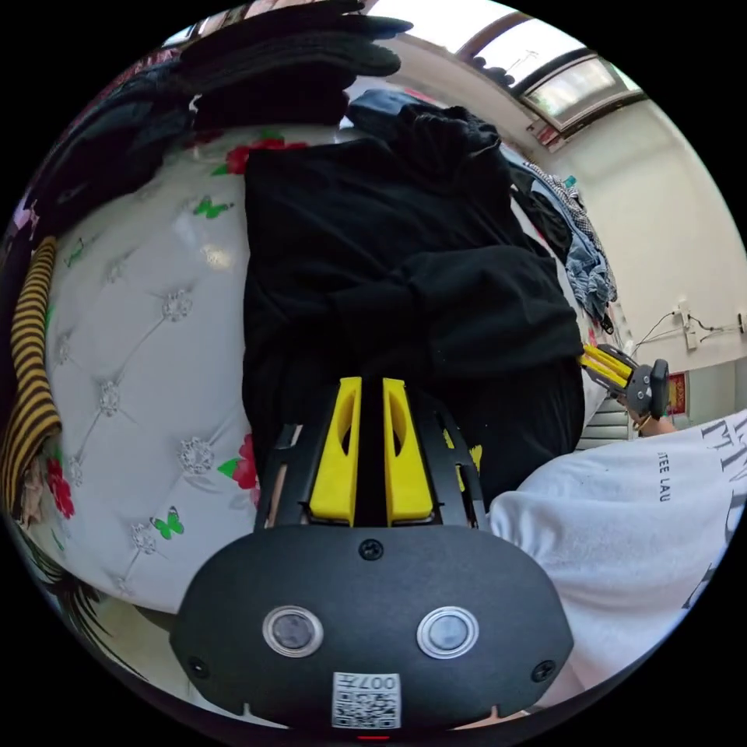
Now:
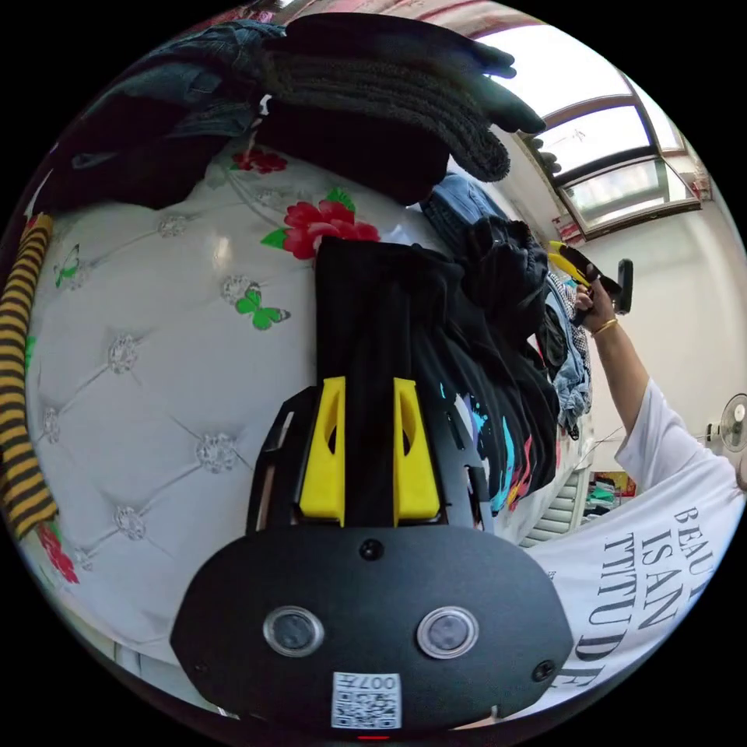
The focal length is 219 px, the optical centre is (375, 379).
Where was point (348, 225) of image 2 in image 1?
[278, 147]
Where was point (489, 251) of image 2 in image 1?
[414, 123]
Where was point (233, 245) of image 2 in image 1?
[189, 185]
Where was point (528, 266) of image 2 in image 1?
[470, 131]
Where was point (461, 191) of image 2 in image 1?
[381, 98]
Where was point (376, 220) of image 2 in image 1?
[306, 139]
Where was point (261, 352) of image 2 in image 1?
[213, 229]
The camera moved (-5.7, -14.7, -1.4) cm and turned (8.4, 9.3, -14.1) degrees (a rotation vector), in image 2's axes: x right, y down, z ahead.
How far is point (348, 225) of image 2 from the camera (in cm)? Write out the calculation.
Match in image 1: (278, 147)
Lens distortion: too large to triangulate
Depth by eye ≈ 23.7 cm
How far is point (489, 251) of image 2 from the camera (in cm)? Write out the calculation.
Match in image 1: (414, 123)
Lens distortion: too large to triangulate
Depth by eye ≈ 27.4 cm
